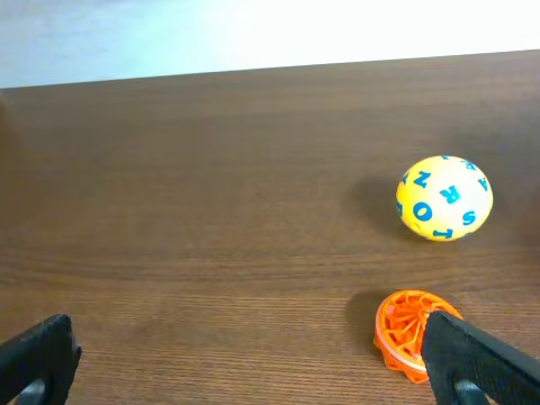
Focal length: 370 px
Q1. Camera distance of the orange wheel located at (408, 330) (m)?
A1. approximately 0.218 m

Q2. Tell which is farther away: the spot at pixel (469, 367) or the spot at pixel (415, 279).
A2. the spot at pixel (415, 279)

Q3. distance from camera to the spot at pixel (144, 34) (m)?
A3. approximately 0.566 m

Q4. From this vantage point, how far off is the spot at pixel (227, 65) (m)?
A4. approximately 0.595 m

Q5. How far from the spot at pixel (144, 34) is the orange wheel located at (408, 330) (m)?
A5. approximately 0.562 m

Q6. between the spot at pixel (353, 84) and the spot at pixel (233, 188) which is further from camera
A6. the spot at pixel (353, 84)

Q7. The spot at pixel (144, 23): more than 0.76 m from the lens or not? (yes/no)
A7. no

Q8. Between the spot at pixel (233, 188) and the spot at pixel (144, 23), what's the distance (m)?
A8. approximately 0.359 m

